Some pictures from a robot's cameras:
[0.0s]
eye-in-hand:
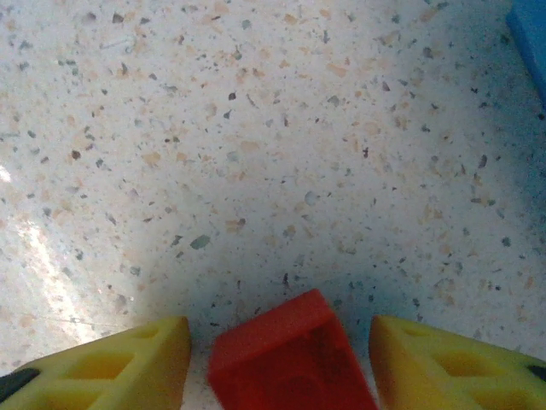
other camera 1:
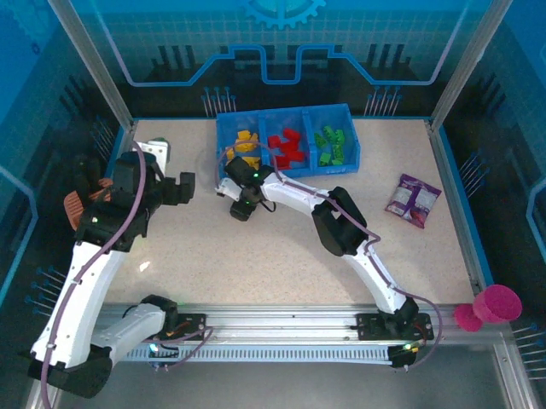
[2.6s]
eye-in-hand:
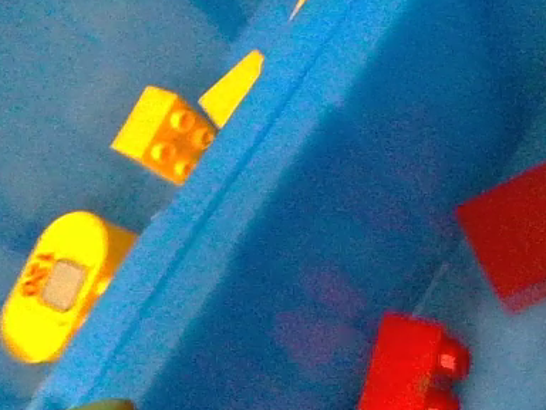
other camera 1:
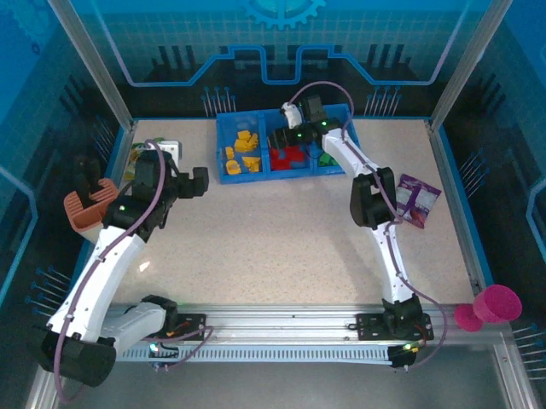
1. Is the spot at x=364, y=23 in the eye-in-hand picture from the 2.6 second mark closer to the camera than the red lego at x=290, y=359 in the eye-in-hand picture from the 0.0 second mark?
no
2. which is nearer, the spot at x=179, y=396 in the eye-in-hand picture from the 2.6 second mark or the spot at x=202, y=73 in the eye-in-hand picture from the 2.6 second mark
the spot at x=179, y=396 in the eye-in-hand picture from the 2.6 second mark
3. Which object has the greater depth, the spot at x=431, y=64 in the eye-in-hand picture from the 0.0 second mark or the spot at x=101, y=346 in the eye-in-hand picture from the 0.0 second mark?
the spot at x=431, y=64 in the eye-in-hand picture from the 0.0 second mark
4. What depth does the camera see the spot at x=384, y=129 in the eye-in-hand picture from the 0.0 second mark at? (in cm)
9.6 cm
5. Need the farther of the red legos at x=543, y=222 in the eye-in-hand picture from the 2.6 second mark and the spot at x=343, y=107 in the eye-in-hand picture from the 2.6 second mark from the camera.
the red legos at x=543, y=222 in the eye-in-hand picture from the 2.6 second mark
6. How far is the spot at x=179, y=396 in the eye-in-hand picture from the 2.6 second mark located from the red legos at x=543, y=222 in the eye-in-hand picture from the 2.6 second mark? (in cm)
11.3 cm
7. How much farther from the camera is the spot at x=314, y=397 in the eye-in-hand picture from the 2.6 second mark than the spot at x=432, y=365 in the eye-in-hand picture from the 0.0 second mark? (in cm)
9.9 cm
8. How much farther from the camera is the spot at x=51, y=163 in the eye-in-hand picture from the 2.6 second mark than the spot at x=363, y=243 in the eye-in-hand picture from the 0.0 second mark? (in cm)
15.5 cm
